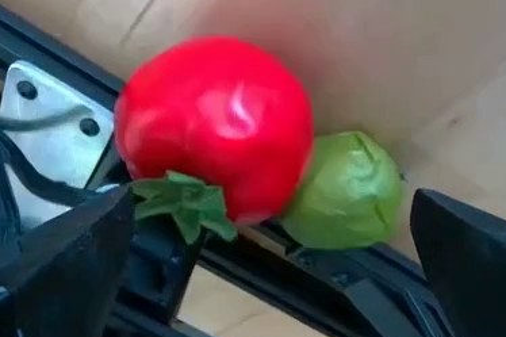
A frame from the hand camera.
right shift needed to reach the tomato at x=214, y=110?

No.

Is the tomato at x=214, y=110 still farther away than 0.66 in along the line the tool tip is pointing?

Yes.

